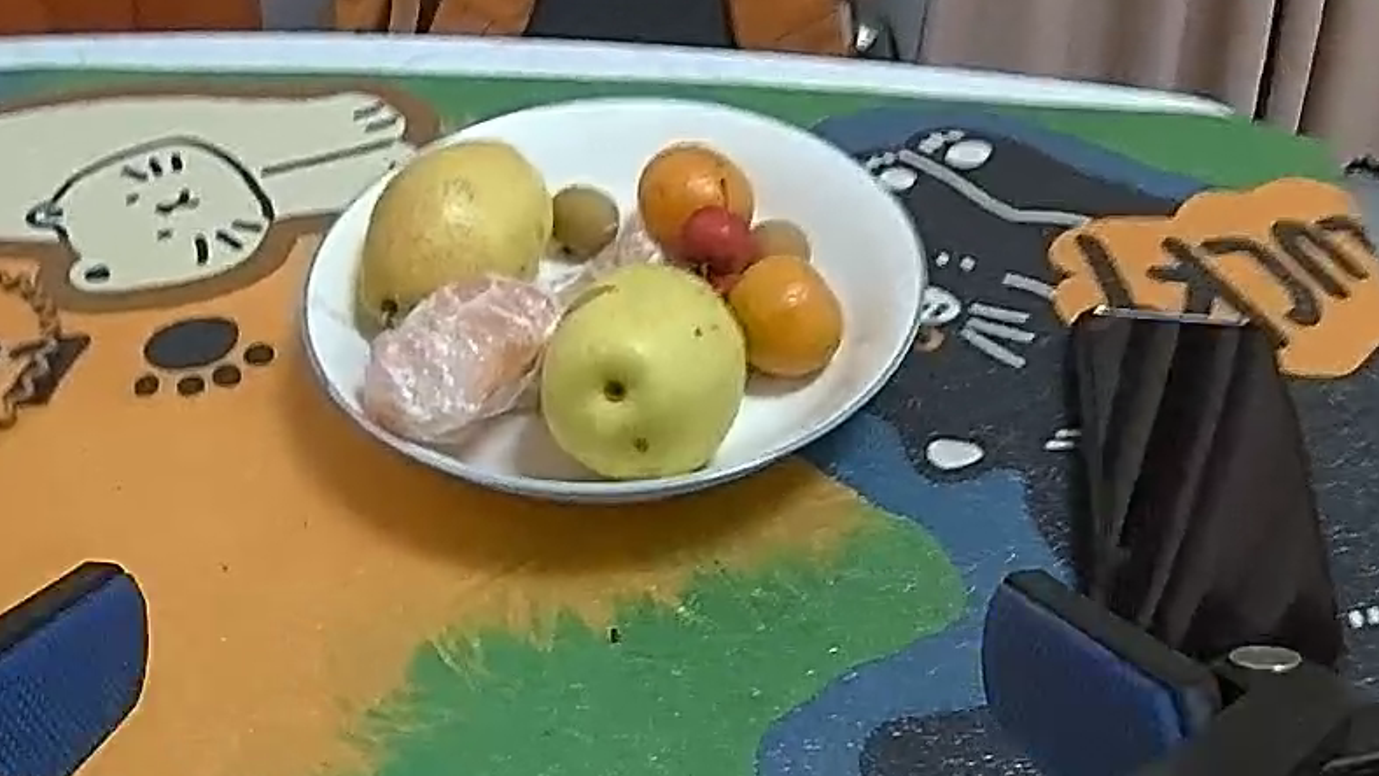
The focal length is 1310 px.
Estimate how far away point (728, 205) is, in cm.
46.3
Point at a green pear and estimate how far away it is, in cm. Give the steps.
Pixel: (643, 366)
Endpoints: (643, 263), (643, 479)
Size in the image = 479 - 263 = 216 px
Actual size ~ 6.3 cm
Depth = focal length * actual size / size in the image = 1310 * 6.3 / 216 = 38.2 cm
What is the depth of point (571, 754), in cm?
33.4
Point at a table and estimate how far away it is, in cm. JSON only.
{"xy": [345, 649], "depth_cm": 36.8}
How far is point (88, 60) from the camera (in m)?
0.690
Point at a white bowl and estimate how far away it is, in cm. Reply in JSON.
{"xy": [853, 396], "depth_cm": 37.4}
